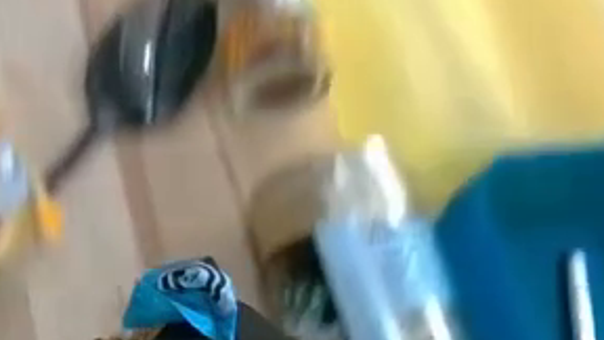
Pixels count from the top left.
Depth comparison of the spot at pixel x=531, y=267 and the spot at pixel x=332, y=208: the farther is the spot at pixel x=531, y=267.
Depth comparison of the spot at pixel x=164, y=303 and the spot at pixel x=57, y=189: the farther is the spot at pixel x=57, y=189.
As for the spot at pixel x=374, y=85 and the spot at pixel x=114, y=317, the farther away is the spot at pixel x=374, y=85.
Relative to the camera, the spot at pixel x=449, y=255 sits at a depth of 24.0 centimetres.
The actual distance between the spot at pixel x=449, y=255 and the spot at pixel x=374, y=85 is close to 11.1 centimetres.
